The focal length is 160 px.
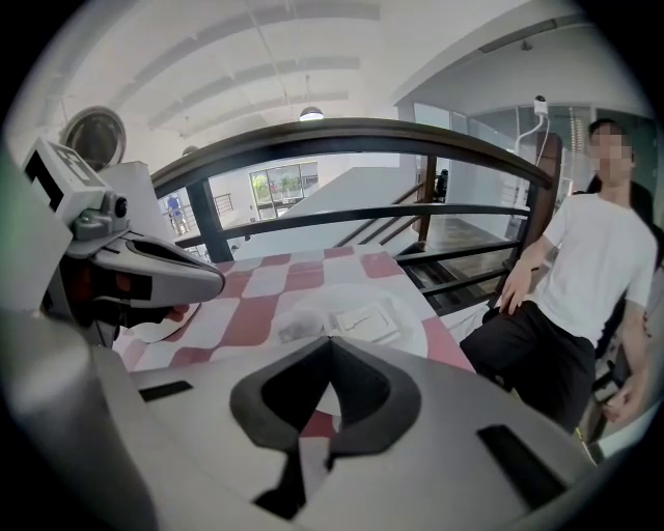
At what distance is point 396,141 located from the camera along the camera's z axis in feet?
1.012

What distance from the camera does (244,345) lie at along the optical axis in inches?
6.10

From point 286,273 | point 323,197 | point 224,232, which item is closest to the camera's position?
point 286,273

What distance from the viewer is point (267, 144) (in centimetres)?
28.5

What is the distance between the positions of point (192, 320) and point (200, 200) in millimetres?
332

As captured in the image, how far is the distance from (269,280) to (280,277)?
21mm

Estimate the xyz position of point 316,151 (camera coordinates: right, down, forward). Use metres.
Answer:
(-0.035, -0.256, 0.316)

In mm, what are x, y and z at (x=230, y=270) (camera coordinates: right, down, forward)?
(-222, 17, 308)

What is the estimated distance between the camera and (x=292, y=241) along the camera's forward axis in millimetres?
2005

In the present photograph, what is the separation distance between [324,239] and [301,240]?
299 millimetres

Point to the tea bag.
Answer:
(365, 320)

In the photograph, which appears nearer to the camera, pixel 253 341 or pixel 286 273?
pixel 253 341

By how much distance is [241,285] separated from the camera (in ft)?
0.836

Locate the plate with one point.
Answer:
(166,328)

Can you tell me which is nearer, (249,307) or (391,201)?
(249,307)

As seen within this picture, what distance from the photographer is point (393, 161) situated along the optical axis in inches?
101.37

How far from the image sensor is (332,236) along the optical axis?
2002 mm

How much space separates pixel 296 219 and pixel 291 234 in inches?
64.57

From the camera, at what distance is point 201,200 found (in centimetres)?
33.5
